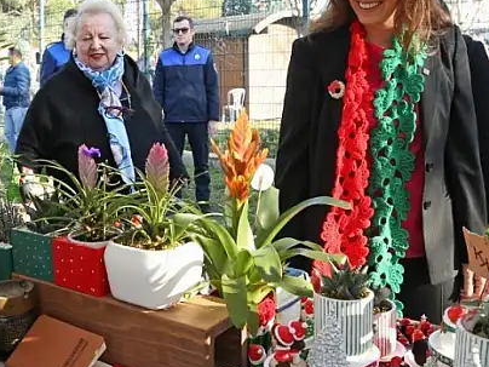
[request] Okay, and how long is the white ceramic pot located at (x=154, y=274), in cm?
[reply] About 16.3 cm
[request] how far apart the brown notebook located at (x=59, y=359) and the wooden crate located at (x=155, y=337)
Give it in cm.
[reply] About 18.7 cm
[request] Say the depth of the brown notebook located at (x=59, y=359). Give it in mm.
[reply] About 1397 mm
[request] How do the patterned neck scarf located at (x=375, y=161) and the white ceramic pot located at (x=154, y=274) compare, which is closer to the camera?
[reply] The white ceramic pot
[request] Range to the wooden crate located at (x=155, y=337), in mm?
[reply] About 1335 mm
